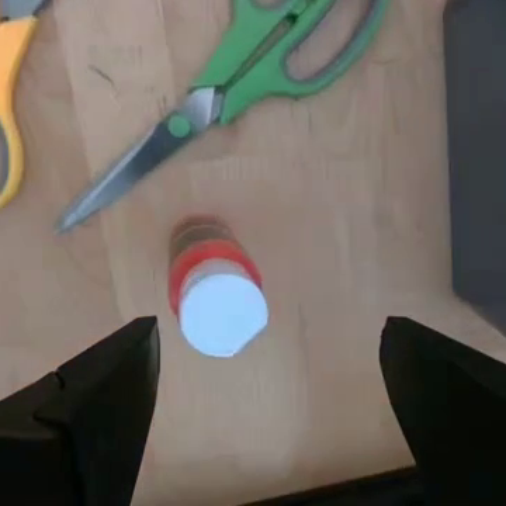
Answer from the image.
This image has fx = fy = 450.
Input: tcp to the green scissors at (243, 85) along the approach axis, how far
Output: 12.3 centimeters along the approach axis.
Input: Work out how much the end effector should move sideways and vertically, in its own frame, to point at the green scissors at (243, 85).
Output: Go 0.2 centimeters to the left and 5.5 centimeters up.
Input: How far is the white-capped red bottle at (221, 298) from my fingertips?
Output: 2.9 centimeters from the fingertips.
